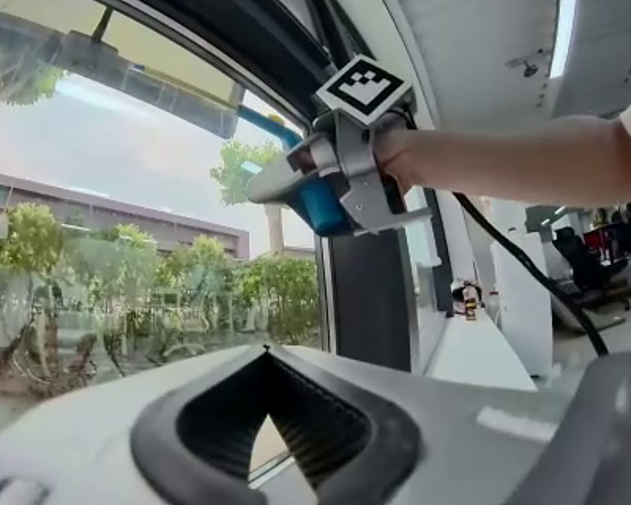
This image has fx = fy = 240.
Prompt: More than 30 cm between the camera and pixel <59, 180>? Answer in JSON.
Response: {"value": false}

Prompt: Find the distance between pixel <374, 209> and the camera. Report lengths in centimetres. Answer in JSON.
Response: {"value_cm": 19.6}

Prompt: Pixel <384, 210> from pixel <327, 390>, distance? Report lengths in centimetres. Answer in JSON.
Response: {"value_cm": 15.3}

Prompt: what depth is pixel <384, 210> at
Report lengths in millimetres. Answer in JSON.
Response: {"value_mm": 194}

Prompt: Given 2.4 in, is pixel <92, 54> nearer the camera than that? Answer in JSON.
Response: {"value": false}

